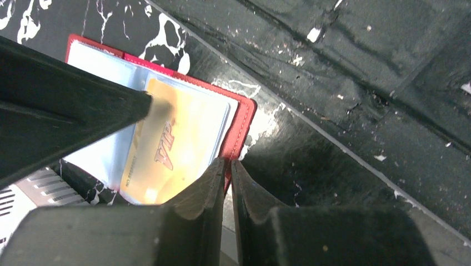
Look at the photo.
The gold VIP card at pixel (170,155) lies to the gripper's left.
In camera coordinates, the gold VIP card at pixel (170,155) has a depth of 0.16 metres.
